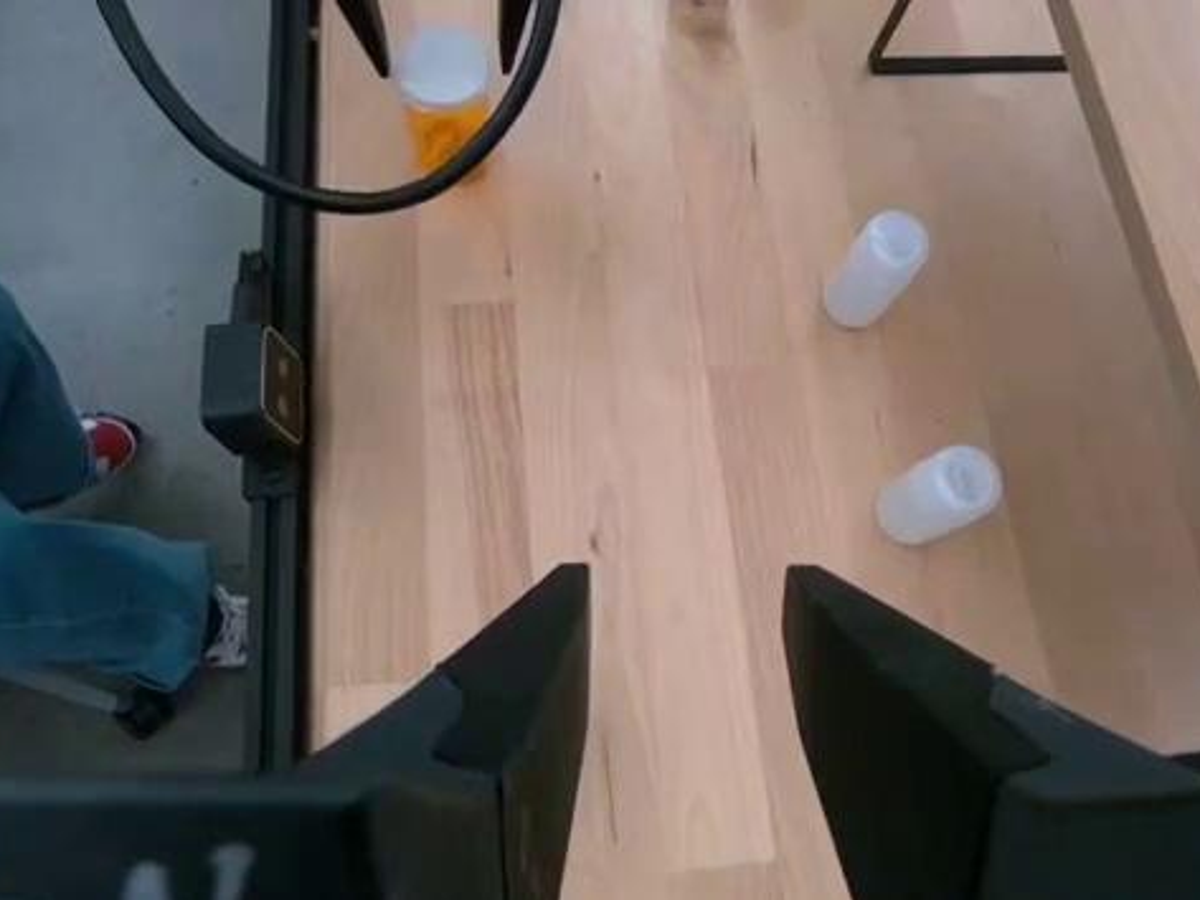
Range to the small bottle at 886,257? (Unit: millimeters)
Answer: Roughly 374 mm.
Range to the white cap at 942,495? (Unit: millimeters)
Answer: Roughly 345 mm.
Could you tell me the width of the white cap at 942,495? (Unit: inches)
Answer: Roughly 1.3 in.
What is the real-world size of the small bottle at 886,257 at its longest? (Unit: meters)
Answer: Roughly 0.062 m.
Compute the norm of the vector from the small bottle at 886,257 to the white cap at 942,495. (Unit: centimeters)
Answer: Roughly 11.2 cm.
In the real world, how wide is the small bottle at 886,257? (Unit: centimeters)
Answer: Roughly 3.0 cm.
